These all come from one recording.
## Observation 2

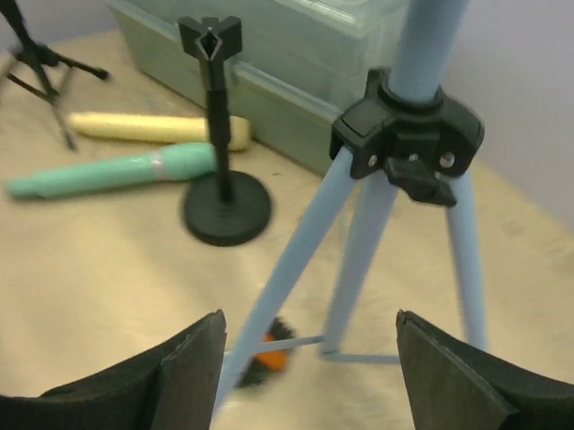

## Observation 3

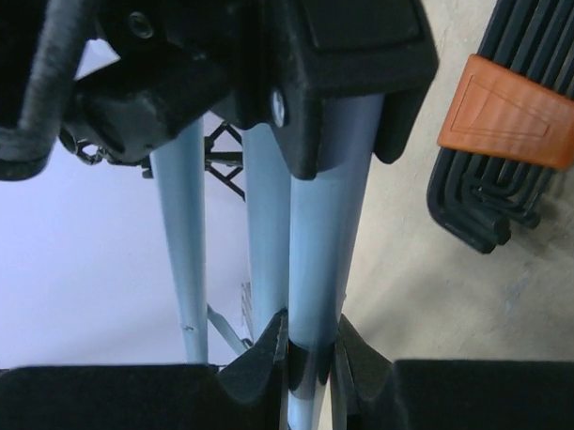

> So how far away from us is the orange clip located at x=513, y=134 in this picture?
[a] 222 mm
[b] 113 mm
[b] 113 mm
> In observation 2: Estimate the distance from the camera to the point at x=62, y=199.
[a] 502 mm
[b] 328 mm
[a] 502 mm
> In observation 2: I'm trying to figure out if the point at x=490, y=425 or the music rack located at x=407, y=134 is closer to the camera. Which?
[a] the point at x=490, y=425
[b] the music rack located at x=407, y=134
[a] the point at x=490, y=425
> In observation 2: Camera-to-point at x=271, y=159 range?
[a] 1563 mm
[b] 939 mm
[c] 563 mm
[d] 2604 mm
[c] 563 mm
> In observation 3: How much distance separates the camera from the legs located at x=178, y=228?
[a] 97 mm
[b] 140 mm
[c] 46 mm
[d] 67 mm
[b] 140 mm
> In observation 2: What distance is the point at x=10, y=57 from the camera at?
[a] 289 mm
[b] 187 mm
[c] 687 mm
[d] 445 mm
[c] 687 mm
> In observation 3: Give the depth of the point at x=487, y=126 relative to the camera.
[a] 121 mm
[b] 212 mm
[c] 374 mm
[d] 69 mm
[a] 121 mm
